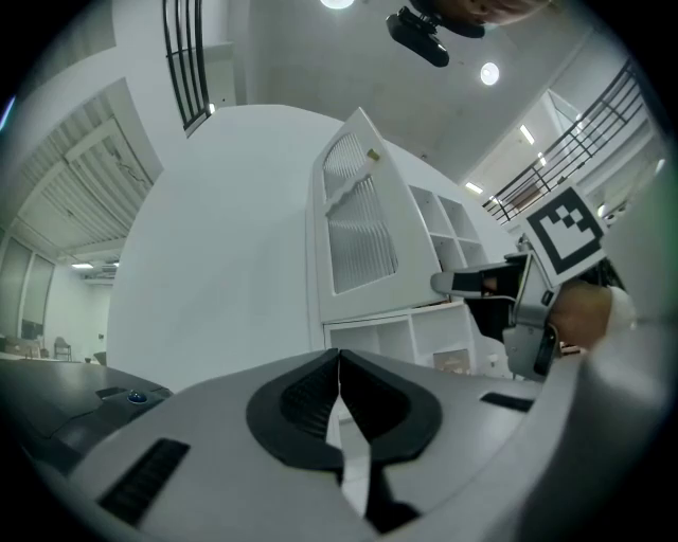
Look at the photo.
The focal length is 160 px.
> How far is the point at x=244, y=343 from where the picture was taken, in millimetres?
~541 millimetres
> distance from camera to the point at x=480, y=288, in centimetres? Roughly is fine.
~12 centimetres
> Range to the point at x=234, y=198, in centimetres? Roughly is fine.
~77 centimetres
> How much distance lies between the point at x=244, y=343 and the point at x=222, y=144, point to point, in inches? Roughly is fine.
~58 inches
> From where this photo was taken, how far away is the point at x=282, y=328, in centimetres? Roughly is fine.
~60 centimetres
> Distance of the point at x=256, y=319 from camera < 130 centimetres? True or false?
true
